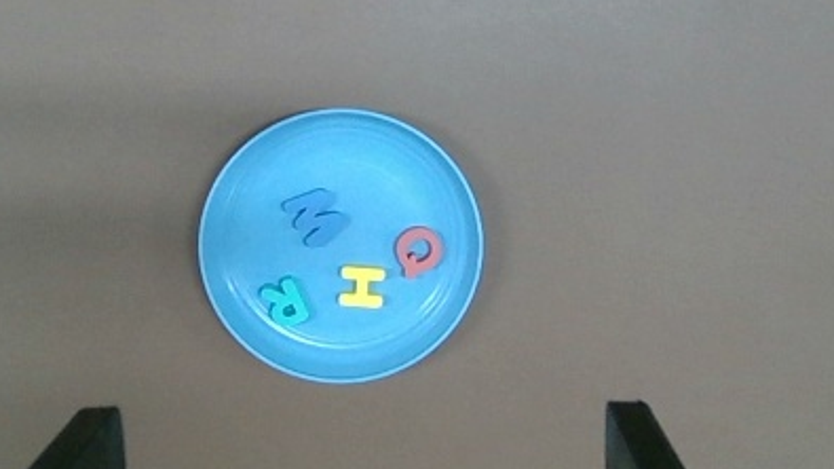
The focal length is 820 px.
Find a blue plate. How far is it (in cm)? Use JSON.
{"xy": [343, 220], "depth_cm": 58.5}
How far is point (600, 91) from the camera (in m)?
0.591
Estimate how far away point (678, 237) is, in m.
0.608
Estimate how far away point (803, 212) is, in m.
0.611
